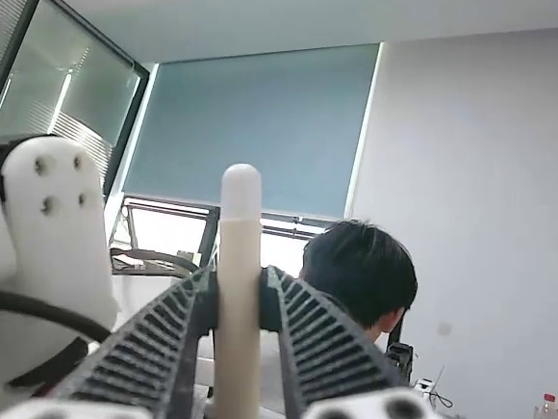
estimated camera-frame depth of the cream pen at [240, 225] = 0.14 meters
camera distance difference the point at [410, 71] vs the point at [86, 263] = 2.23 meters
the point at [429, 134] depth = 2.18 meters
